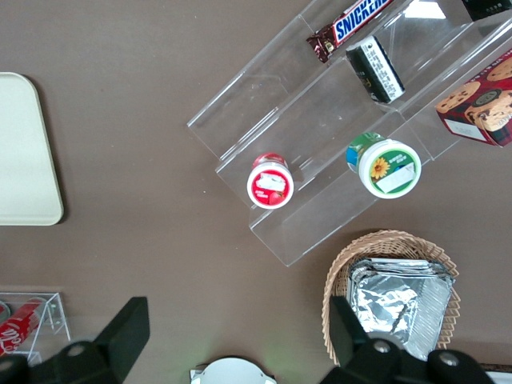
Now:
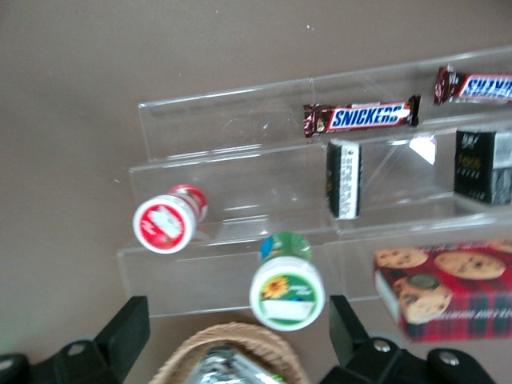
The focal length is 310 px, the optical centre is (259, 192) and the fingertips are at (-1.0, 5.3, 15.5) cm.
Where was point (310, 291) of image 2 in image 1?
[406, 155]
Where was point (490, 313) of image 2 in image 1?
out of view
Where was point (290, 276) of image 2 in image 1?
[384, 154]
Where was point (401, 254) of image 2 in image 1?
[457, 93]
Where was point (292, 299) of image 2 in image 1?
[396, 169]
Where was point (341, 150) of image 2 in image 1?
[362, 49]
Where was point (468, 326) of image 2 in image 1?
out of view
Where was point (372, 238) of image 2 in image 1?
[426, 99]
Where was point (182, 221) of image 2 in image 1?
[281, 174]
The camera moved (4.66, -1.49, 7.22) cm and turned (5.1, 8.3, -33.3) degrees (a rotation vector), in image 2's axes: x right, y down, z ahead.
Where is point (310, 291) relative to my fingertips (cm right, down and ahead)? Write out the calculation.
In image 1: (406, 155)
Lens distortion: small
With the camera's turn undone = (406, 155) rotated by (-5.1, -8.3, 33.3) degrees = (346, 252)
Disparity in y = 252 - 291 = -39 px
Pixels from centre = 252 - 192 = 60 px
Depth = (focal length * move down - pixels from centre * move ahead) / disparity = (310 * (-1.49) - 60 * 7.22) / (-39) = (-461.9 - 433.2) / (-39) = -895.1 / (-39) = 23.0 cm
Right of the camera = (x - centre x) * depth / focal length = (310 - 259) * 23.0 / 310 = 3.8 cm
Down from the camera = (y - centre y) * depth / focal length = (291 - 192) * 23.0 / 310 = 7.3 cm
From the fingertips = (right, down, depth) - fingertips = (3.8, 7.3, 23.0) - (-1.0, 5.3, 15.5) = (4.8, 2.0, 7.5) cm
Between the fingers? no
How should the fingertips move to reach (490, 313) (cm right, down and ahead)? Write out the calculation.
In image 1: out of view, so can't triangulate
Depth by eye: about 21.9 cm
Right of the camera: about 16.5 cm
Down from the camera: about 8.7 cm
From the fingertips = (right, down, depth) - fingertips = (16.5, 8.7, 21.9) - (-1.0, 5.3, 15.5) = (17.5, 3.4, 6.4) cm
Between the fingers? no
